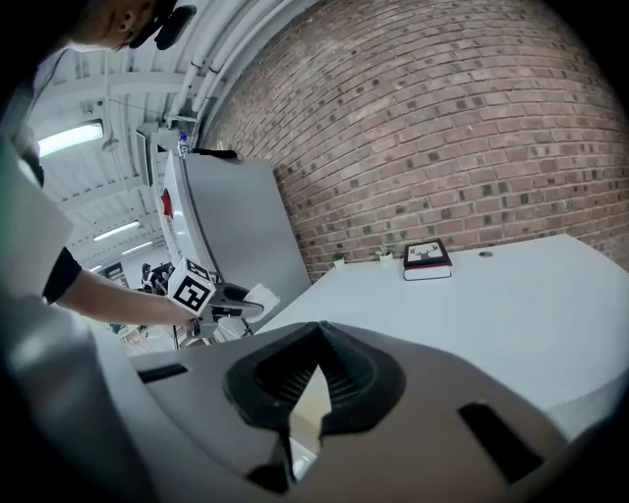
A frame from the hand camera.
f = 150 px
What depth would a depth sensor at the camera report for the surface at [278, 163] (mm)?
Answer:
855
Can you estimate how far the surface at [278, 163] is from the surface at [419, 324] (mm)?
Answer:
1047
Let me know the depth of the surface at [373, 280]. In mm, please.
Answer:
558
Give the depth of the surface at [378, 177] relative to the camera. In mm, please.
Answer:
591
